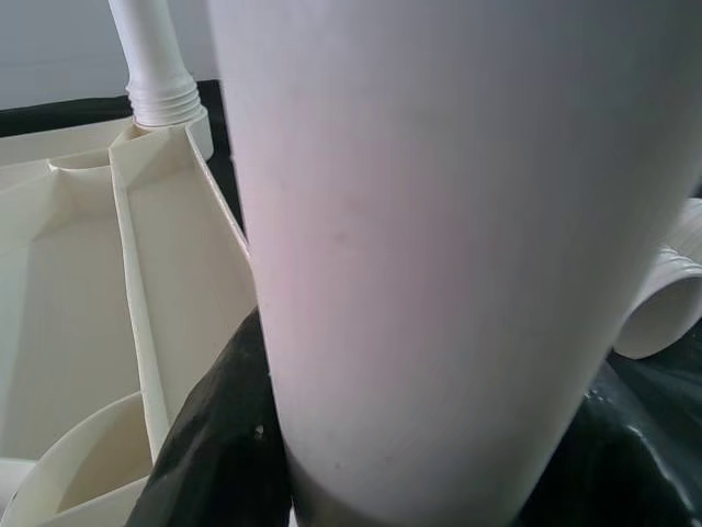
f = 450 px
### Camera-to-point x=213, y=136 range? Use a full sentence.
From where the picture was taken, point x=213, y=136 is about 15.6 inches away.

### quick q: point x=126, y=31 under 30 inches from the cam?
Yes.

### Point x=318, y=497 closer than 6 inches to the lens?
Yes.

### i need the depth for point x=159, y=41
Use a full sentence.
The distance from the camera to point x=159, y=41 comes out to 13.5 inches.

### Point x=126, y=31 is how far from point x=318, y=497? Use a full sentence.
From point x=318, y=497 to point x=126, y=31 it is 14.8 inches.

